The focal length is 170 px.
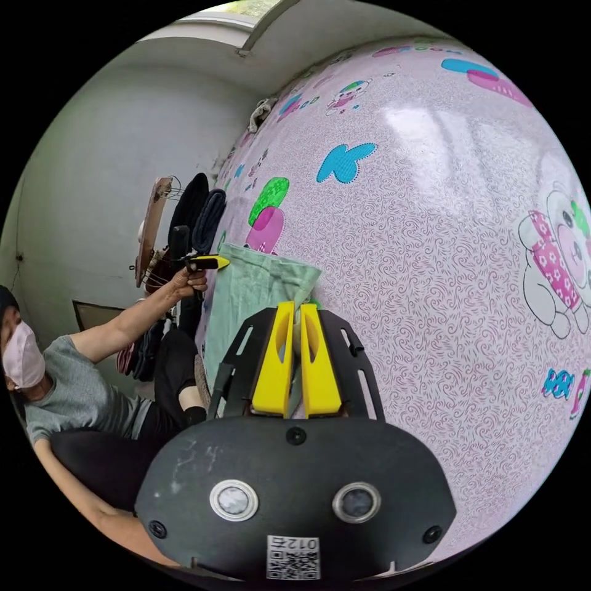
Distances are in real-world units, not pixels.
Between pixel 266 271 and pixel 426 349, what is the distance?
36.4 centimetres

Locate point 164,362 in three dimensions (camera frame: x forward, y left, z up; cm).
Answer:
(81.1, 78.0, -35.1)

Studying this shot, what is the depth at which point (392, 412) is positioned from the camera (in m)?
0.176

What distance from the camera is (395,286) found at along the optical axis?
203mm

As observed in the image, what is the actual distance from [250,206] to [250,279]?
1.183ft

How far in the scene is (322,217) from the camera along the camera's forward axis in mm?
319

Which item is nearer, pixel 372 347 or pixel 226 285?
pixel 372 347

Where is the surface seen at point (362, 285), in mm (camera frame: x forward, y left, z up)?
(240, -95, 24)

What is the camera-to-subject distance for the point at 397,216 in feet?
0.682

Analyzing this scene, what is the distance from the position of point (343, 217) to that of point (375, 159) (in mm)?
136

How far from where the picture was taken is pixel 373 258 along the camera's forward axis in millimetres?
232

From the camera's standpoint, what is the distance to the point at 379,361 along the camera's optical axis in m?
0.204

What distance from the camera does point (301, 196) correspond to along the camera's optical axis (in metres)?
0.382

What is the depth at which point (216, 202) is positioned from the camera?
92.4cm

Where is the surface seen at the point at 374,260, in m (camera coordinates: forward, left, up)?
(0.231, -0.111, 0.060)

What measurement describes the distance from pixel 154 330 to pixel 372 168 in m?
1.602

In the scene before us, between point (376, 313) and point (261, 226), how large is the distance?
43.9 centimetres

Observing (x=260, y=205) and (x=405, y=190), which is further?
(x=260, y=205)

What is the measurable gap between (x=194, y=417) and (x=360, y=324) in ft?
2.736

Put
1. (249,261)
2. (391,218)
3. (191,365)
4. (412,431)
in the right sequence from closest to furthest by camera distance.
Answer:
(412,431)
(391,218)
(249,261)
(191,365)

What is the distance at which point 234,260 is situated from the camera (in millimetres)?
564

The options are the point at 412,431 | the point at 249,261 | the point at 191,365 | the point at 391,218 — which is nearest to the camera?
the point at 412,431

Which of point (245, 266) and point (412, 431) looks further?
point (245, 266)
